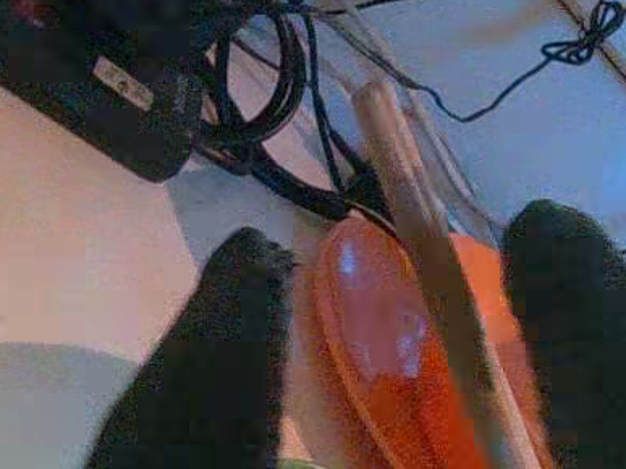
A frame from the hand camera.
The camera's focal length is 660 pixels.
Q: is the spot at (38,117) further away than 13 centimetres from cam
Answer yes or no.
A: Yes
